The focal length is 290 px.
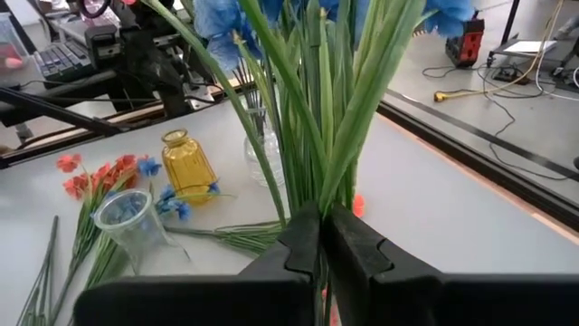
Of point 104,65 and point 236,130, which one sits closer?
point 104,65

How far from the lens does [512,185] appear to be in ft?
1.293

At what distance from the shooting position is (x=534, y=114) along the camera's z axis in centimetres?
207.6

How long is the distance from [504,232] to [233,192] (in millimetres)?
362

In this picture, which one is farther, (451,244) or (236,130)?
(236,130)

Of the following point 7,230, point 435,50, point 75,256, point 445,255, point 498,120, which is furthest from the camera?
point 435,50

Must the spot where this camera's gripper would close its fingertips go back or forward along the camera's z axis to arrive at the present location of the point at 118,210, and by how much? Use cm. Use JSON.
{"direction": "forward", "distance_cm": 14.3}

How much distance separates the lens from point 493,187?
403 mm

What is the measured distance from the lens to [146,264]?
277mm

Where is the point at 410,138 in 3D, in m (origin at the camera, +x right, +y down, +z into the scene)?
(0.209, -0.049, 0.521)

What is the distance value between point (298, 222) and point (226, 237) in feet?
1.056

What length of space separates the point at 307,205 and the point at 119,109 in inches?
32.75

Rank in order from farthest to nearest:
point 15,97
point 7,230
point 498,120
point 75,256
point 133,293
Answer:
point 498,120, point 15,97, point 7,230, point 75,256, point 133,293

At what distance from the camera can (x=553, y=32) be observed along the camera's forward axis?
2.682 meters

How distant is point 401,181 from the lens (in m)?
0.435

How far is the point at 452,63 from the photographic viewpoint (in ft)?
9.623

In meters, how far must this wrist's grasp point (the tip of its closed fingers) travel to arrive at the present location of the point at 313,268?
0.049

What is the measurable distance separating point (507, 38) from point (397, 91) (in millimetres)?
1387

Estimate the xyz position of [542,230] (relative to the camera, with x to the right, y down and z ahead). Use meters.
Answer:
(0.291, 0.076, 0.338)

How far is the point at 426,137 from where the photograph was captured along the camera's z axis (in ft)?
1.666

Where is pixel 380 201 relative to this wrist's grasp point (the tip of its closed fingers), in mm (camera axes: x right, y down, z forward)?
(111, 32, 299)

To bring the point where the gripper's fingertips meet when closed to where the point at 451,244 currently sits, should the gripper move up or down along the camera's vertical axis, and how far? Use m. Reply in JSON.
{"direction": "down", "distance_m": 0.073}

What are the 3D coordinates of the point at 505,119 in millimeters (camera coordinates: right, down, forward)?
(1514, -330, 2069)

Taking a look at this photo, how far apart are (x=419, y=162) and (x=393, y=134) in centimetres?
9.0

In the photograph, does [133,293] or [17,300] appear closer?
[133,293]

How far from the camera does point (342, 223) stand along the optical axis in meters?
0.083

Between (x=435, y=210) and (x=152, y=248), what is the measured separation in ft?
1.107
